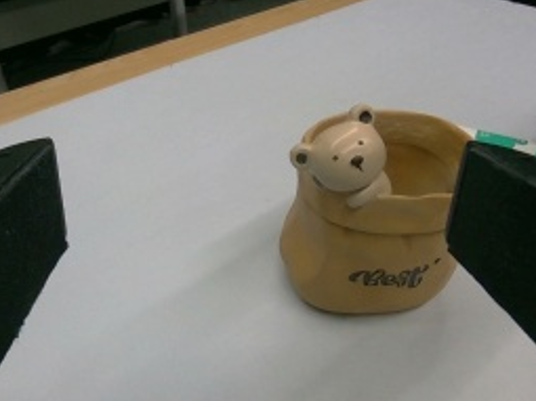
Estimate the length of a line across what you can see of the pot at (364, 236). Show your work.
Real span: about 10.0 cm
Edges: (357, 314), (387, 110)
Span in pixels = sqrt((387 - 357)^2 + (314 - 110)^2) = 206 px
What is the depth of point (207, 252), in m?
0.262
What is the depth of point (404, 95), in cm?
38.9
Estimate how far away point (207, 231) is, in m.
0.275
